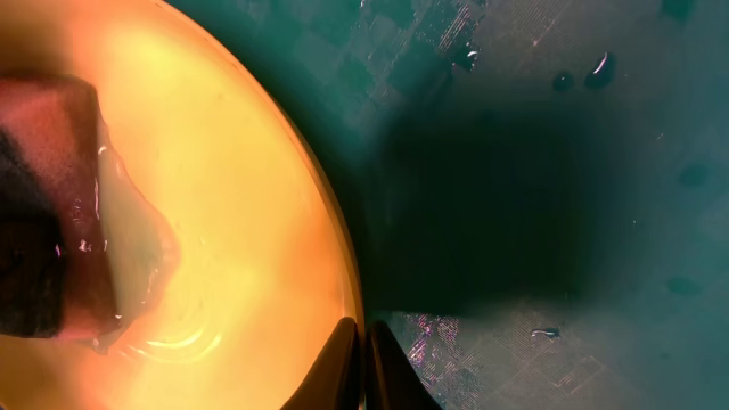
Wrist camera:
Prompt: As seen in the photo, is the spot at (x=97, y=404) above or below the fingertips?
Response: Below

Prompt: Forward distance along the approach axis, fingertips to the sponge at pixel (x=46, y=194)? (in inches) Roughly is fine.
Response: 2 in

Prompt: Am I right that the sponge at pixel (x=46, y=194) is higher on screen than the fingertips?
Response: Yes

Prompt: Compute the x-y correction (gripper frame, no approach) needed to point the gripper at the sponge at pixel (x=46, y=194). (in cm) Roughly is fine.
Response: Left: 11 cm / up: 2 cm

